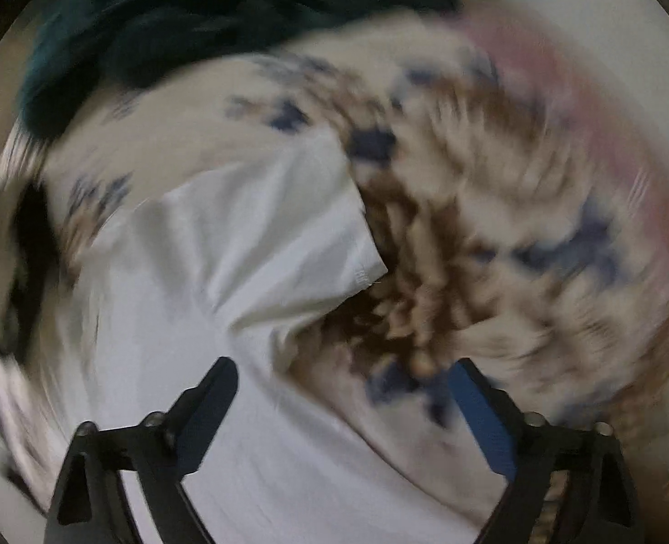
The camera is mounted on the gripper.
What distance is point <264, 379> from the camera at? approx. 174 mm
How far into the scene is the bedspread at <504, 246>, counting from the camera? approx. 189 mm
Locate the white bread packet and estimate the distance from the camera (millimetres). white bread packet not found
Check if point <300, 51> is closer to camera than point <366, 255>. no
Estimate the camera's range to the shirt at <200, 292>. approx. 207 mm
